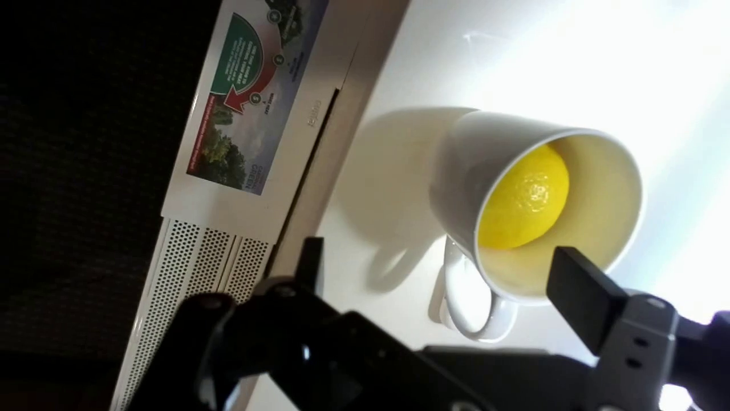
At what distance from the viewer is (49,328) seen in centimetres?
110.1

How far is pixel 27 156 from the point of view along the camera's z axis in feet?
3.080

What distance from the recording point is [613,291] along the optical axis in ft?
0.415

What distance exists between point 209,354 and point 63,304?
49.86 inches

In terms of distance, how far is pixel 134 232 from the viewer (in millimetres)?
1065

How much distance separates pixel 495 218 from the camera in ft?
0.805

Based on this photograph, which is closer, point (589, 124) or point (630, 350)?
point (630, 350)

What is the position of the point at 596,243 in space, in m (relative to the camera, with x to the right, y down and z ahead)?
(0.131, 0.020, 0.236)

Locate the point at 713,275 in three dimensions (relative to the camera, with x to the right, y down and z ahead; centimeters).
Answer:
(33.8, 6.6, 40.6)

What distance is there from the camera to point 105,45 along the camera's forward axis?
2.941 feet

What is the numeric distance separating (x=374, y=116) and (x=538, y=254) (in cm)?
13.1

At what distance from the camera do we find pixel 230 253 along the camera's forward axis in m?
0.468

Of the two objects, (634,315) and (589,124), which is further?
(589,124)

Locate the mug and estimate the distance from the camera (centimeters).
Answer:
(457,170), 22.7 centimeters

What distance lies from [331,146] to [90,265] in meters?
0.952

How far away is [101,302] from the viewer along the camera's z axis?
1.110 m

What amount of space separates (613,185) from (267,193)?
0.328 metres
